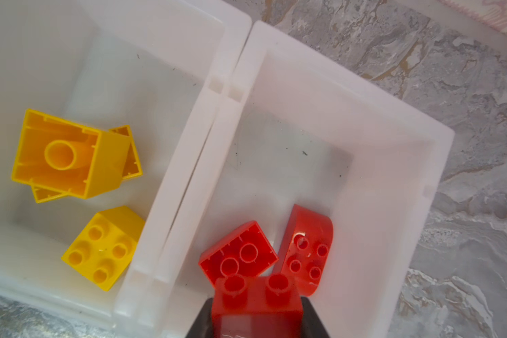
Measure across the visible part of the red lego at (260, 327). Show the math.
Physical size: about 2.9 cm
Opposite edges: (213, 331), (300, 324)
Size in the image = sqrt((300 - 213)^2 + (331 - 324)^2) = 87 px
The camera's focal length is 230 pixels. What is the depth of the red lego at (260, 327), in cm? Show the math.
Distance = focal length * physical size / size in the image = 230 * 2.9 / 87 = 7.7 cm
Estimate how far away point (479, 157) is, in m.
0.22
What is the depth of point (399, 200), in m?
0.13
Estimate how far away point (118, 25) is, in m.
0.15
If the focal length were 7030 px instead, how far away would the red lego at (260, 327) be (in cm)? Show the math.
Distance = focal length * physical size / size in the image = 7030 * 2.9 / 87 = 234.3 cm
